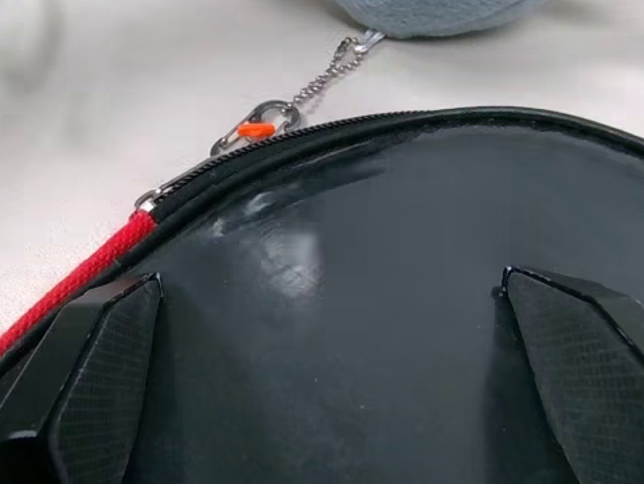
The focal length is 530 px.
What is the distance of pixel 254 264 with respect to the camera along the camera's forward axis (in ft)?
0.351

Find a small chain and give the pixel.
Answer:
(319, 85)

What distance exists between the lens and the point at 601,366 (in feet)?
0.251

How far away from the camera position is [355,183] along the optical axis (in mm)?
120

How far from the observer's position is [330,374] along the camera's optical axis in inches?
3.78

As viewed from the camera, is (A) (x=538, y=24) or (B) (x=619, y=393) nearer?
(B) (x=619, y=393)

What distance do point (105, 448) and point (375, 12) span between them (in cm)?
15.2

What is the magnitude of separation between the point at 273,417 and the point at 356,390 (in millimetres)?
16

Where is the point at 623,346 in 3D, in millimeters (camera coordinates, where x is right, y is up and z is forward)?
(39, -14, 72)

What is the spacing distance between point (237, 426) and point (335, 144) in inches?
2.59

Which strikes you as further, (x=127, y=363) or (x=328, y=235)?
(x=328, y=235)

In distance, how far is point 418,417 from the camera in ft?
0.307

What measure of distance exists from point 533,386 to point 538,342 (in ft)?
0.034

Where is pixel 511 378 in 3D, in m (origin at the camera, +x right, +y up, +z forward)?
(0.034, -0.024, 0.098)

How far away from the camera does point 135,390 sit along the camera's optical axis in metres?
0.081

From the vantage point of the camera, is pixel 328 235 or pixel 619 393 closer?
pixel 619 393

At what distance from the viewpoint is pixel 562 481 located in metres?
0.090

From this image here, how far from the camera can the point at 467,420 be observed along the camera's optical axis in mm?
94
